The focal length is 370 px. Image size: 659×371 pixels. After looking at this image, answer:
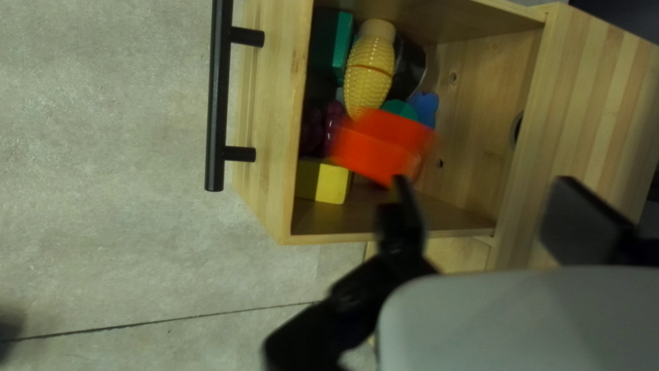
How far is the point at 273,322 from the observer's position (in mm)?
383

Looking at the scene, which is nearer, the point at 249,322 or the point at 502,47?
the point at 502,47

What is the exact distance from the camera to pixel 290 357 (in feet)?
0.290

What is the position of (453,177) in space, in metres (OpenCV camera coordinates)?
(0.110, -0.008, 0.327)

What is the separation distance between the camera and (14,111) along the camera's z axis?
24.8cm

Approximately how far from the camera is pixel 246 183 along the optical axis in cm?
27.0

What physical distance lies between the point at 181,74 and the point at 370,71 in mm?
148

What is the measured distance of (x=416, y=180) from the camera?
36.1 centimetres

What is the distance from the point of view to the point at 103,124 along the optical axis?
27.3 centimetres

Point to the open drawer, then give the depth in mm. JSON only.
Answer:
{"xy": [271, 131], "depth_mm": 217}

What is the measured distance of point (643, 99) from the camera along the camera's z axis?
0.303m

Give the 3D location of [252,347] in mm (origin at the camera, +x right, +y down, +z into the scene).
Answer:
(-80, 166, 378)

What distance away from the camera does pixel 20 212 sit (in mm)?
262

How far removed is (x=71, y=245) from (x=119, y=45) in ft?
0.510

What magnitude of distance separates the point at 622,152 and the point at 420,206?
0.176 metres

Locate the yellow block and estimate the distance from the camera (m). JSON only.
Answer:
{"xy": [324, 181], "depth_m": 0.280}

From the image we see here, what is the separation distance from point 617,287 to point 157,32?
307 millimetres

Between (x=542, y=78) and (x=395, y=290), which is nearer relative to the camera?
(x=395, y=290)

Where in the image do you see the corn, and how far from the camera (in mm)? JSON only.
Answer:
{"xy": [369, 72], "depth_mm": 280}

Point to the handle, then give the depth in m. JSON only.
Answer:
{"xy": [218, 103], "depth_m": 0.233}

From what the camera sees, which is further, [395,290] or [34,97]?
[34,97]

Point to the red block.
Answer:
[381, 147]
